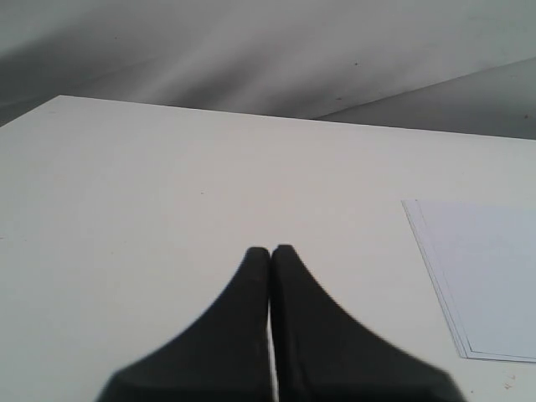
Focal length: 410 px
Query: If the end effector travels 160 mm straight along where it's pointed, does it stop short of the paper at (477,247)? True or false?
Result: True.
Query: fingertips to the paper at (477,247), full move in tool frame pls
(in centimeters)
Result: The hand-frame displacement from the fingertips to the paper at (477,247) is 21.4 cm right, 13.9 cm down and 27.3 cm forward.
